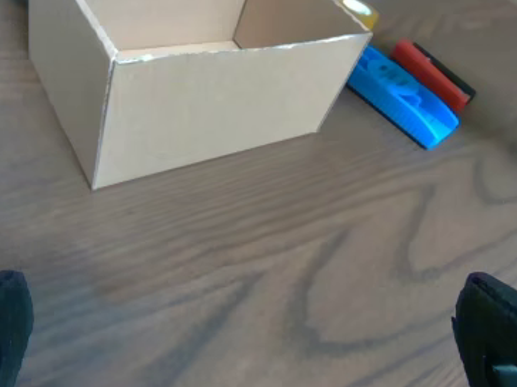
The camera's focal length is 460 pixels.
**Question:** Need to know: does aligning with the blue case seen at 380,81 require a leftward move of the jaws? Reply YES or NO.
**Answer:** NO.

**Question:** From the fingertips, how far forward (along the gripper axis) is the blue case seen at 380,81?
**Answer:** Approx. 339 millimeters.

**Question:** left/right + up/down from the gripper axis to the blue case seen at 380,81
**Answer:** Right by 131 millimeters / down by 73 millimeters.

